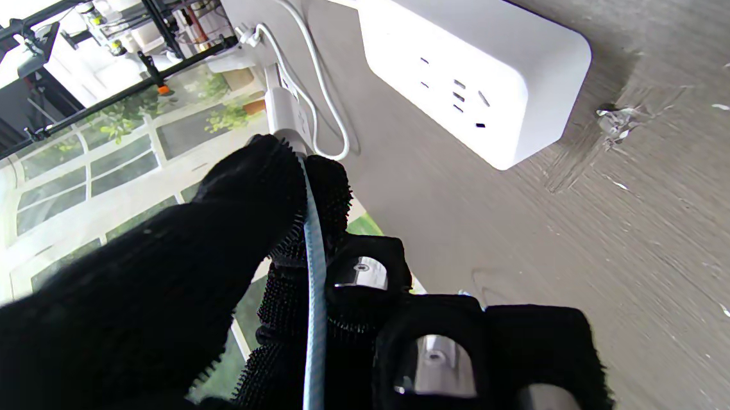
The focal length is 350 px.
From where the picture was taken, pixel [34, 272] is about 62.9 cm away.
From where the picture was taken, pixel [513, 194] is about 20.3 cm away.
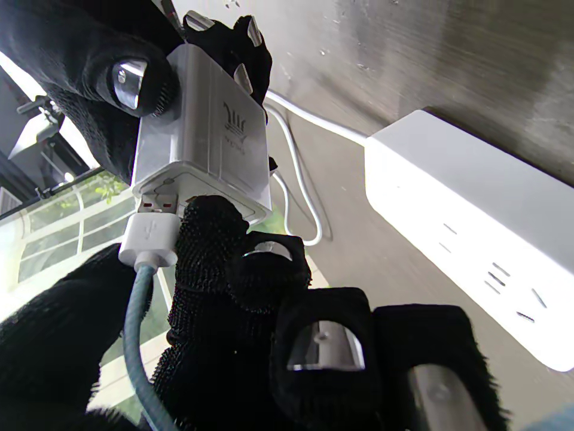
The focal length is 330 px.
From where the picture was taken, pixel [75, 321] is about 6.5 cm away.
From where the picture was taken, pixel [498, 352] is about 19.5 cm away.
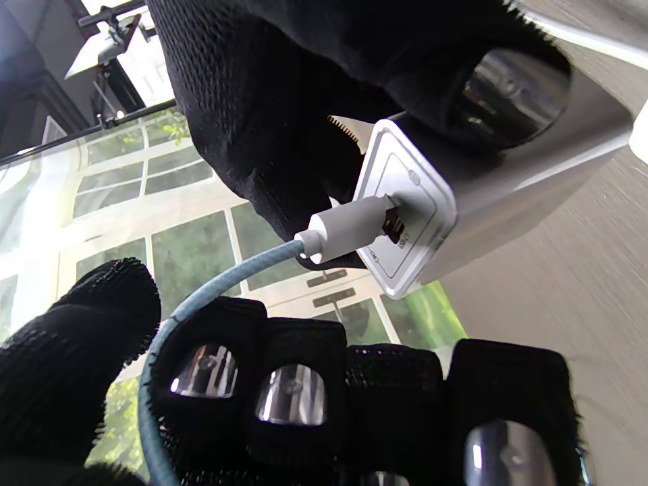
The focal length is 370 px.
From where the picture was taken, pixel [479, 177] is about 8.8 cm away.
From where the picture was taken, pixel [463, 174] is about 8.8 cm away.
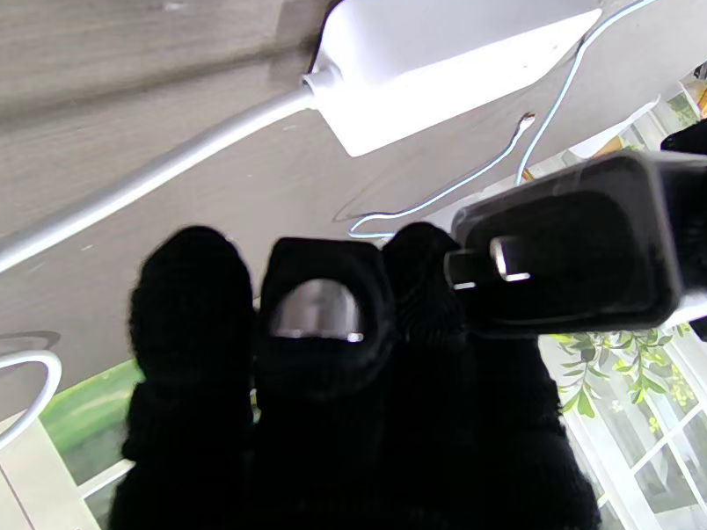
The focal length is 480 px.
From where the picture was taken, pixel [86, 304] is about 28.0 cm away.
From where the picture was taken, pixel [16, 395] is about 37.7 cm away.
